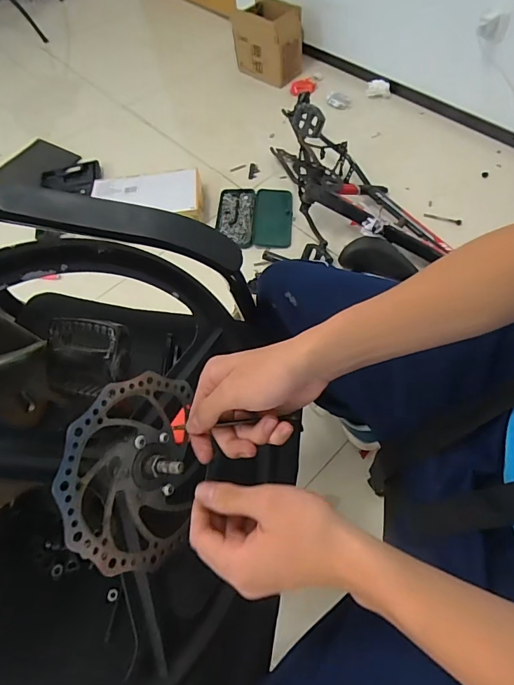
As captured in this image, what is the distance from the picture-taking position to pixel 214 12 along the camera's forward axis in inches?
76.91

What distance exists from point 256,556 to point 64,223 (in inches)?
14.97

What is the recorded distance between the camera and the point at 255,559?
0.976 ft

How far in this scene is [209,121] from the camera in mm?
1501

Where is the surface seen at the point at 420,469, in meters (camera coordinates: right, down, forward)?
(0.179, 0.136, 0.446)

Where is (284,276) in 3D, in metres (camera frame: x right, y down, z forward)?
(0.040, -0.094, 0.566)

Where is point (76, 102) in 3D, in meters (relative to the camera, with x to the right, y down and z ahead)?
(-0.778, -1.042, 1.729)

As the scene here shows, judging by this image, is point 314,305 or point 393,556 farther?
point 314,305

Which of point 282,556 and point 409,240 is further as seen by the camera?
point 409,240

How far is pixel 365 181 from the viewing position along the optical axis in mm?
1267

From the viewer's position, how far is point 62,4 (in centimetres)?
198.4

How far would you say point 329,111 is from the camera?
147.9 cm

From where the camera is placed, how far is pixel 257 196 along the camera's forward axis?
1.351 meters

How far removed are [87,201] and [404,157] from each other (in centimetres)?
125.3

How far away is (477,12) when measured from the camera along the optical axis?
105.2cm

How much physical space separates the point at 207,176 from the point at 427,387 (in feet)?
3.857

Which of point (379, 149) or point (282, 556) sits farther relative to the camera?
point (379, 149)

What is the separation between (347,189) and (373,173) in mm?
187

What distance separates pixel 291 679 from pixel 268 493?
21.2cm

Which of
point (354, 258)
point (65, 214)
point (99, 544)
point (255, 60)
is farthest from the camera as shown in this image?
point (255, 60)

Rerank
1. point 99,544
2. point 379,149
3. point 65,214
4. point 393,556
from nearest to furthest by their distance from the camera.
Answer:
point 393,556
point 99,544
point 65,214
point 379,149

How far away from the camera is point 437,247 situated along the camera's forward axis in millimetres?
1112

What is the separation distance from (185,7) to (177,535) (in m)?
2.532
